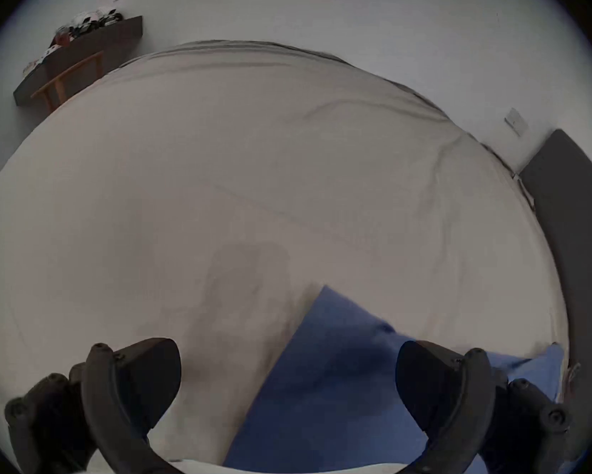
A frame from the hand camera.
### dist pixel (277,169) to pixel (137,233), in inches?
5 inches

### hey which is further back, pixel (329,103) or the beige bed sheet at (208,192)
pixel (329,103)

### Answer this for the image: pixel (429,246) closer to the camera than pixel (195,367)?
nope

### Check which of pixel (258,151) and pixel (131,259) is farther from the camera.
pixel (258,151)

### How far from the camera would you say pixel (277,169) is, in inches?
6 inches

